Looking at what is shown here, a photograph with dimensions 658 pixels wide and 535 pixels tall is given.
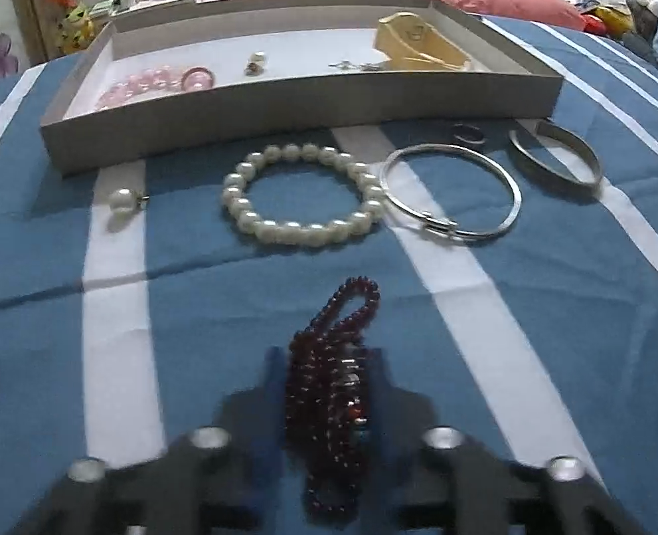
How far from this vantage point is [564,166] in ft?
0.692

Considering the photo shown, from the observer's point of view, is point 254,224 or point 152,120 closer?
point 254,224

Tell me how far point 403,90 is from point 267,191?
0.097 meters

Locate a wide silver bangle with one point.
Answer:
[554,175]

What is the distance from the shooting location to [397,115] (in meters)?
0.222

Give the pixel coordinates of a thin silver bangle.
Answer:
[438,226]

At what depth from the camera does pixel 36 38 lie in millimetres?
1445

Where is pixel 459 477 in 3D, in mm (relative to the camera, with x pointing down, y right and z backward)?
(38, 23, -64)

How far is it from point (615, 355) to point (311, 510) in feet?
0.421

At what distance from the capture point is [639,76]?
380 mm

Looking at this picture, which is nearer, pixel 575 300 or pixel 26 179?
pixel 575 300

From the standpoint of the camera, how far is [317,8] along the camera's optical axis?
1.088 ft

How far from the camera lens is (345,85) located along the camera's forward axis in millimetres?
198

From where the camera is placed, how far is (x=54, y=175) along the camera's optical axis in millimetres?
190

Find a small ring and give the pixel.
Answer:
(469, 135)

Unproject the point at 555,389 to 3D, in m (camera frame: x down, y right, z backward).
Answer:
(0.043, 0.080, -0.124)

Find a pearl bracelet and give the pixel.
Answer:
(292, 233)

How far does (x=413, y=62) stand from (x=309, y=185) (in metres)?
0.126

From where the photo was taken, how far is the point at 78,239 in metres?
0.160

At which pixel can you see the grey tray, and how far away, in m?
[302,115], 0.208 m

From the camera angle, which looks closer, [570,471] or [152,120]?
[570,471]

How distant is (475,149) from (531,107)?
0.240 feet

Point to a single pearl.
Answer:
[121,200]
